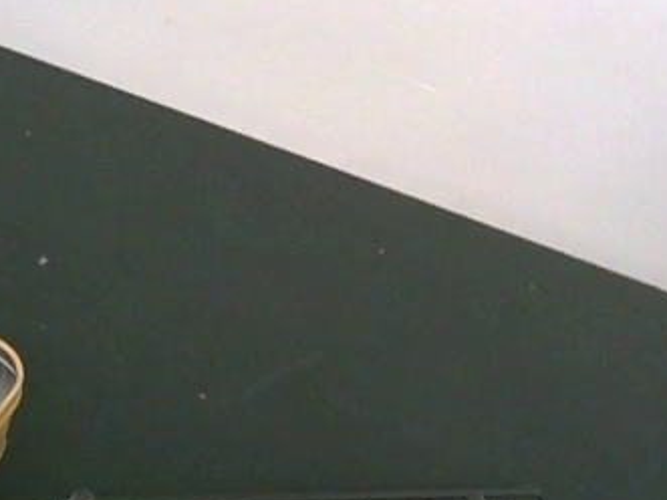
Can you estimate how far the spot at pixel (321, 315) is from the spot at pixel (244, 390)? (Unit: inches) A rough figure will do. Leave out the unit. 4
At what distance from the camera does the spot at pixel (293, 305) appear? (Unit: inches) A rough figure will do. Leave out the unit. 20
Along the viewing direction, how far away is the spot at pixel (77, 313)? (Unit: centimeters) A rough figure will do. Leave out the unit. 43
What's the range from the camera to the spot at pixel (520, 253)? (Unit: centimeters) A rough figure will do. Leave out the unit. 68
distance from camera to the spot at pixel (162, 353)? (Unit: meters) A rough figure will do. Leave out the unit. 0.43
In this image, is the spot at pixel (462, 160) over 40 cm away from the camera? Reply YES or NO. YES
